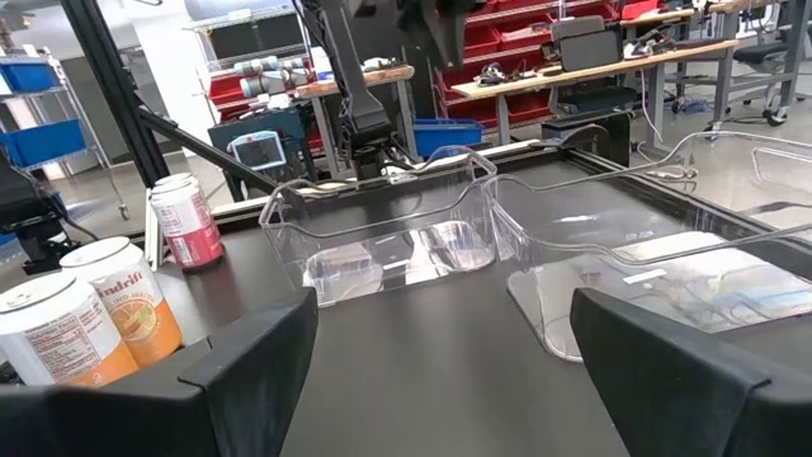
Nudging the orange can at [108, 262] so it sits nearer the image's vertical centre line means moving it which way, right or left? right
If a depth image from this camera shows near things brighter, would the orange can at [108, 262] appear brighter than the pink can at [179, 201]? yes
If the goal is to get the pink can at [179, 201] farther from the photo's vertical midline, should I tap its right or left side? right
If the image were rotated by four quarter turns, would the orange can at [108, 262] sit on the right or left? left
